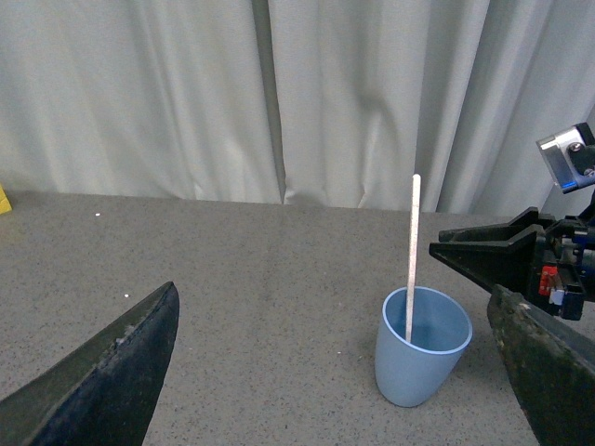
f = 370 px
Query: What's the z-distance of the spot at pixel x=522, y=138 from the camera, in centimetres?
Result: It's roughly 63.3cm from the lens.
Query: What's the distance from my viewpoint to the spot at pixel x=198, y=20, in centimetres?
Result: About 50.5cm.
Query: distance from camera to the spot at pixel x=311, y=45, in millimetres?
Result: The depth is 522mm.
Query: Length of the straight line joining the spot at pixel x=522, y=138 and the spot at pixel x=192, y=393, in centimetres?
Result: About 64.2cm, straight-line.
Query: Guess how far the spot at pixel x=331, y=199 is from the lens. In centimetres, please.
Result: The depth is 67.7cm.
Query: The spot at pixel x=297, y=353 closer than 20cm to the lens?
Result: no
